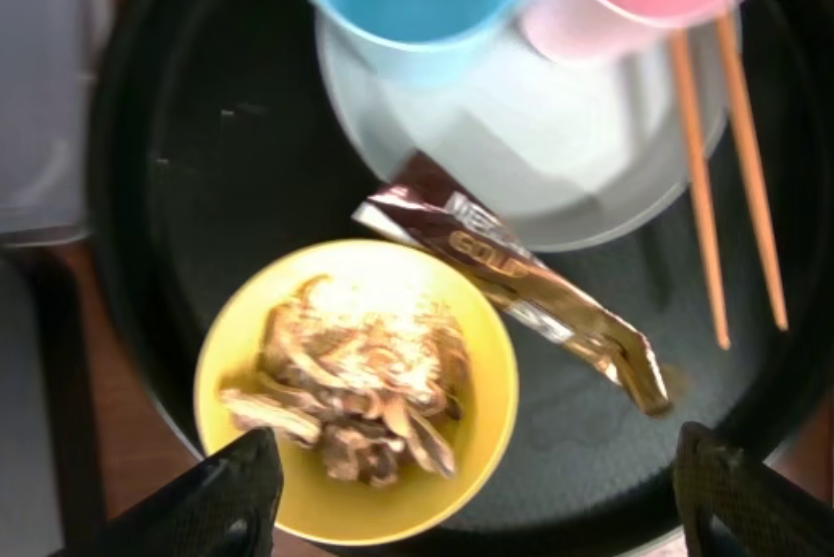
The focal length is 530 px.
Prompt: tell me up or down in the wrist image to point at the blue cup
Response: up

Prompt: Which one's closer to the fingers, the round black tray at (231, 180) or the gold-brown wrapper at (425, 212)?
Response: the gold-brown wrapper

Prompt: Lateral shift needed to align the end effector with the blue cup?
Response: left: 1.3 cm

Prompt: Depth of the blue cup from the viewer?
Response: about 16.2 cm

